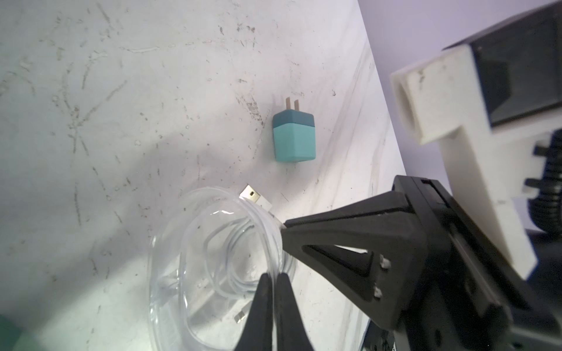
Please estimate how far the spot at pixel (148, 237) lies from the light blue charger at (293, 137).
13.6 cm

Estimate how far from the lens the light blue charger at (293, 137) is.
18.9 cm

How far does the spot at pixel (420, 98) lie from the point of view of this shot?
7.5 cm

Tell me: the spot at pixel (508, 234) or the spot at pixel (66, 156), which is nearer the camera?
the spot at pixel (508, 234)

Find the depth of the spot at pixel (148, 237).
12.8 cm

